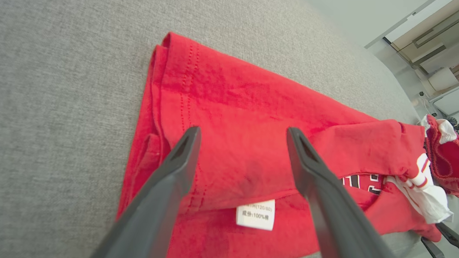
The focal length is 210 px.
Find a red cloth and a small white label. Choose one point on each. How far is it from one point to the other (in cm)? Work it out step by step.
Red cloth: pixel (240, 146), depth ≈ 13.1 cm
Small white label: pixel (255, 214), depth ≈ 12.2 cm
Gap across the image ≈ 4.0 cm
Depth gap = 13.1 − 12.2 = 0.9 cm
Distance = √(gap across the image² + depth gap²) = √(4.0² + 0.9²) = 4.1 cm
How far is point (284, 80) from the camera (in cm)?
16.3
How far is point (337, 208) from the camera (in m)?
0.065
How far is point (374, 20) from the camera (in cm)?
77.7
